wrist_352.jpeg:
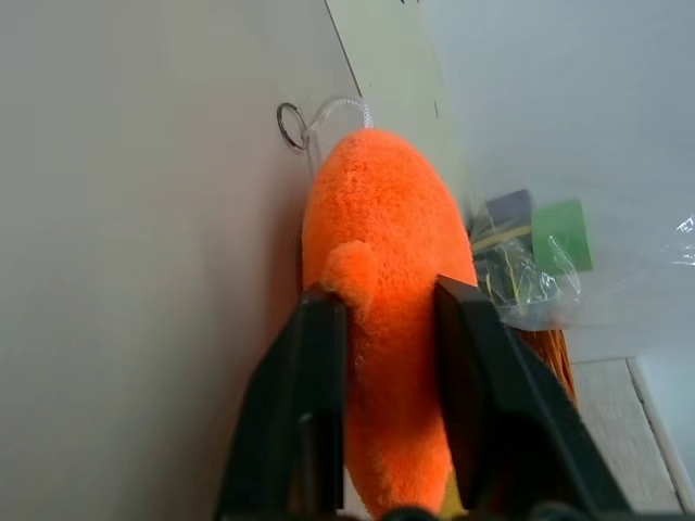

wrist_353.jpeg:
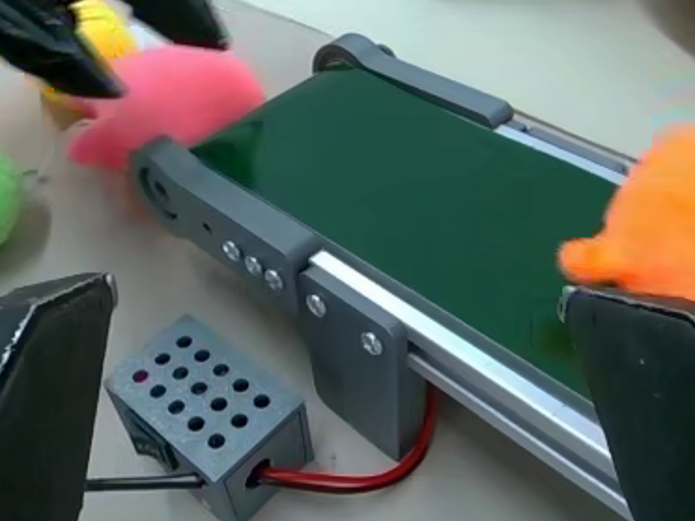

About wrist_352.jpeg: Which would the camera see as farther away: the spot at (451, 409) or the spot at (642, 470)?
The spot at (642, 470).
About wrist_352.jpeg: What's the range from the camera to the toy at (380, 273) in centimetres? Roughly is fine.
Approx. 9 centimetres.
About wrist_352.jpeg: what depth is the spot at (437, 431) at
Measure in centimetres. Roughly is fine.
Approx. 9 centimetres.
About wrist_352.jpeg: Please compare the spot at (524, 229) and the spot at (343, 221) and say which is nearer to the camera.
The spot at (343, 221).
